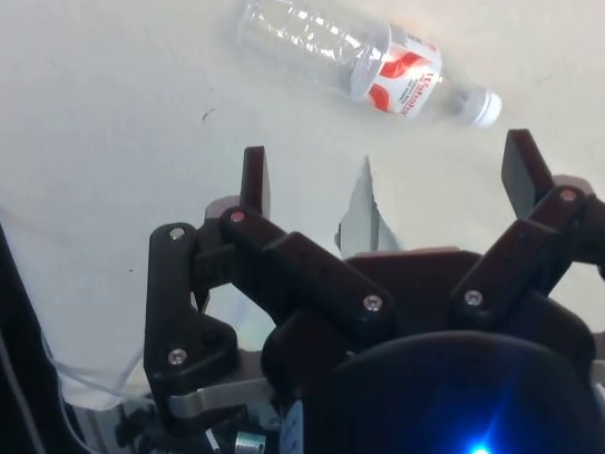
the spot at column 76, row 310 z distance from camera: 0.77 m.
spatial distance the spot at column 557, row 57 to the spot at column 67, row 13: 0.41 m.
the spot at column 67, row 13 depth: 0.56 m.
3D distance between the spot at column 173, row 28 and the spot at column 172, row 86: 0.05 m.
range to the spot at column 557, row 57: 0.59 m.
